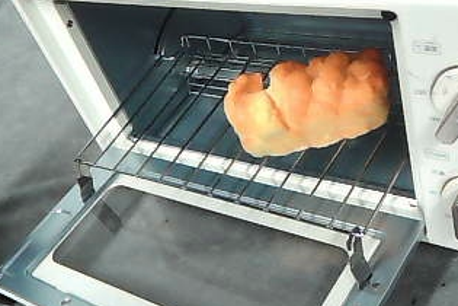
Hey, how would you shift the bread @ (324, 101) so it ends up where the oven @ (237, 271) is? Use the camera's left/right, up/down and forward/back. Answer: 0.048 m left, 0.113 m down and 0.087 m forward
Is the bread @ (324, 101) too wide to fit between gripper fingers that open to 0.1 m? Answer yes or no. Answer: no
